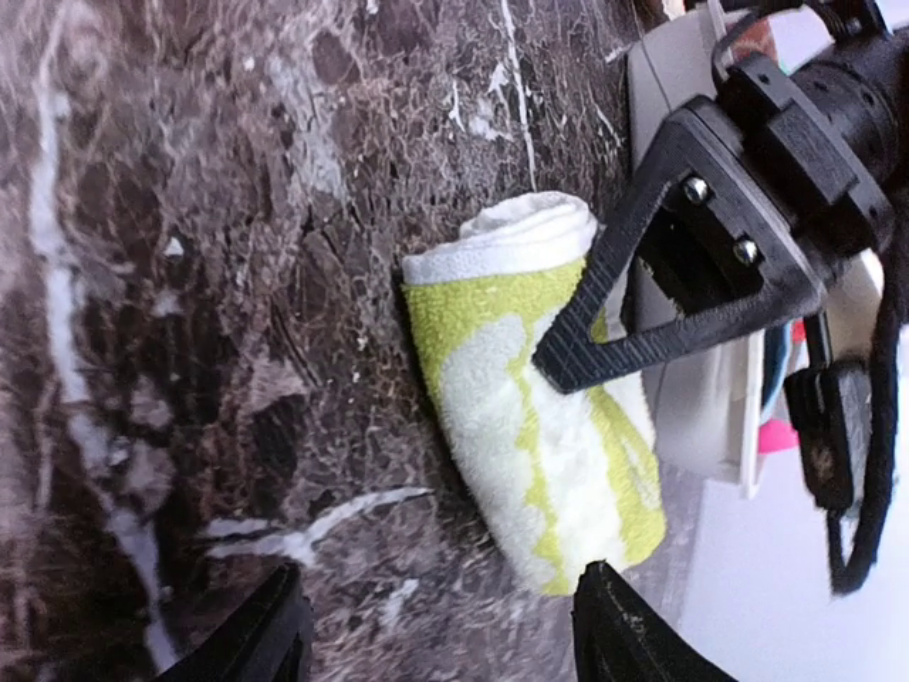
[request] Along the approach vector, what's the offset from the TCP to the printed towel at (520, 411) (millimetres)?
[reply] 44 millimetres.
[request] what's the in-plane offset to the printed towel at (520, 411) from the tool tip's line
(in millimetres)
[reply] Right 20 millimetres / up 16 millimetres.
